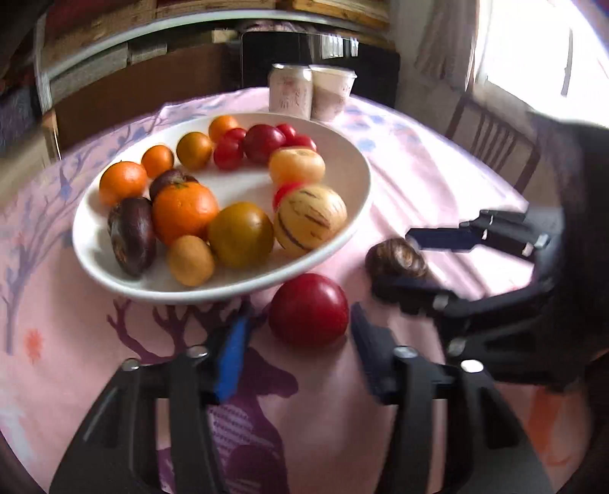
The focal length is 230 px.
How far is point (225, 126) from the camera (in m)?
0.219
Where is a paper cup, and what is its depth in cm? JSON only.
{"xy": [333, 83], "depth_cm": 27.4}
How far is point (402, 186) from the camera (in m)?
0.219
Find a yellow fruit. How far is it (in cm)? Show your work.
Pixel: (290, 165)
Endpoints: (268, 168), (324, 163)
Size in pixels = sqrt((324 - 268)**2 + (168 - 163)**2) = 56 px
Physical size ~ 4.3 cm
Distance = focal length * physical size / size in pixels = 230 * 4.3 / 56 = 17.7 cm
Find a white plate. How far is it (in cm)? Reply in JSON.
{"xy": [347, 170], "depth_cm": 18.6}
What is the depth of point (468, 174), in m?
0.254
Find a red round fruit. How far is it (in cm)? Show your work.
Pixel: (309, 309)
Endpoints: (269, 310), (348, 310)
Size in pixels = 348 - 269 = 79 px
Physical size ~ 3.7 cm
Distance = focal length * physical size / size in pixels = 230 * 3.7 / 79 = 10.8 cm
